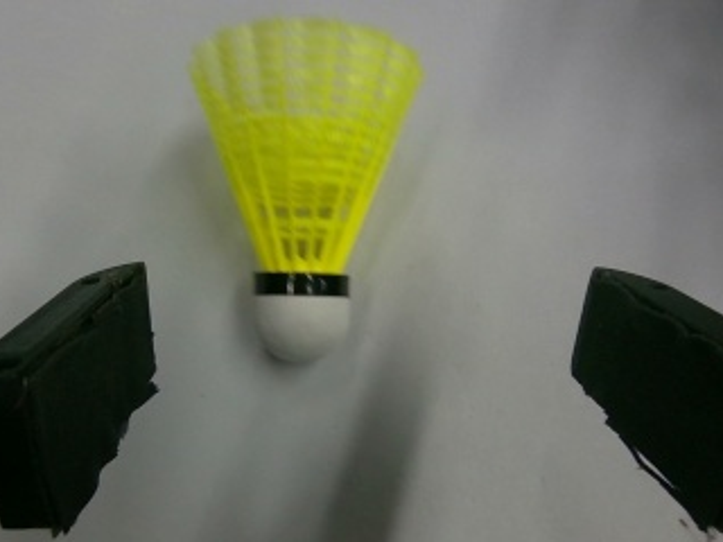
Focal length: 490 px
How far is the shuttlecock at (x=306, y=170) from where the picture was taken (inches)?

4.7

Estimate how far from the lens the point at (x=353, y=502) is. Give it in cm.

13.4

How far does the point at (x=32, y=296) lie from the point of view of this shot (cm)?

13.7

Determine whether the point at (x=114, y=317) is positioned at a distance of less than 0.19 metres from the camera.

yes

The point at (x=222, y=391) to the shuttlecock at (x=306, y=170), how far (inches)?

2.6

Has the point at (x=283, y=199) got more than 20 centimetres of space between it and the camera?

no

